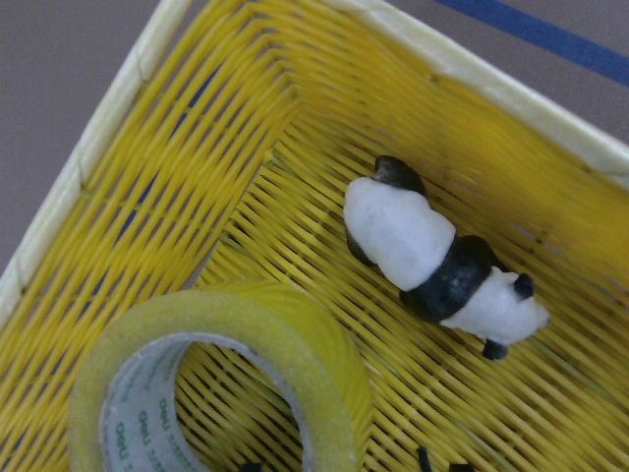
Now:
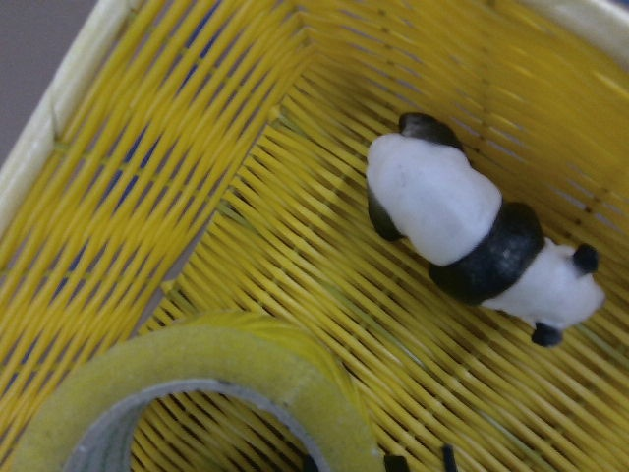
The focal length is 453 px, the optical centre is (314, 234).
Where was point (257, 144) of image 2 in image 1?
[253, 182]
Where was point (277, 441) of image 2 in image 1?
[273, 444]
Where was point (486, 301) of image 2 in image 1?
[443, 321]
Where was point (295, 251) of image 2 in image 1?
[287, 275]
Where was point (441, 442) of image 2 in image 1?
[417, 445]
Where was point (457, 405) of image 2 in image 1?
[429, 412]
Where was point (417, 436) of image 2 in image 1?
[395, 439]
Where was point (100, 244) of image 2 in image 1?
[118, 272]
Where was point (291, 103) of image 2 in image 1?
[282, 147]
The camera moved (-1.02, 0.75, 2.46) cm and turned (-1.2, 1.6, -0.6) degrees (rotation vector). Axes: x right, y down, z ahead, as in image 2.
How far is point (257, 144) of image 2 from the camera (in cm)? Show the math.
Same point in image 1: (253, 182)
Lens distortion: small
Corrected for the turn = (253, 182) rotated by (1.2, -1.6, 0.6) degrees = (240, 171)
Disparity in y = 171 - 144 = 27 px
Pixels from centre = 171 - 234 = -63 px
Depth = (focal length · move down - pixels from centre · move ahead) / disparity = (453 · 0.75 - (-63) · 2.46) / 27 = (339.75 - (-154.98)) / 27 = 494.73 / 27 = 18.3 cm
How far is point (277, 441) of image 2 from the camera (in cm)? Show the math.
Same point in image 1: (273, 444)
Lens distortion: small
Corrected for the turn = (273, 444) rotated by (1.2, -1.6, 0.6) degrees = (259, 433)
Disparity in x = 259 - 277 = -18 px
Pixels from centre = 259 - 314 = -55 px
Depth = (focal length · move right - pixels from centre · move ahead) / disparity = (453 · (-1.02) - (-55) · 2.46) / (-18) = (-462.06 - (-135.3)) / (-18) = -326.76 / (-18) = 18.2 cm
